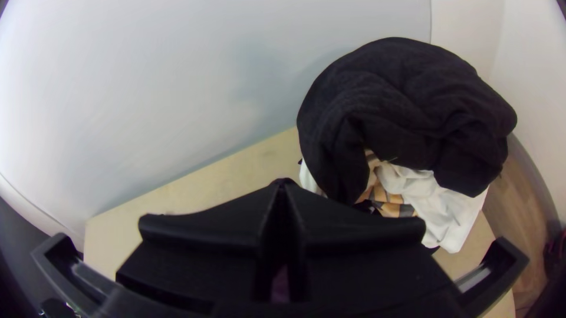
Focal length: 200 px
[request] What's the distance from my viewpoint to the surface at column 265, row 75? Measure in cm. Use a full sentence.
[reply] Along the camera's viewing axis, the surface at column 265, row 75 is 40.9 centimetres out.
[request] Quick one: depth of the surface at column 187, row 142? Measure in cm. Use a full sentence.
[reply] In camera coordinates, the surface at column 187, row 142 has a depth of 45.3 centimetres.
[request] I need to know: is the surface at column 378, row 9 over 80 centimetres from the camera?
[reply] no
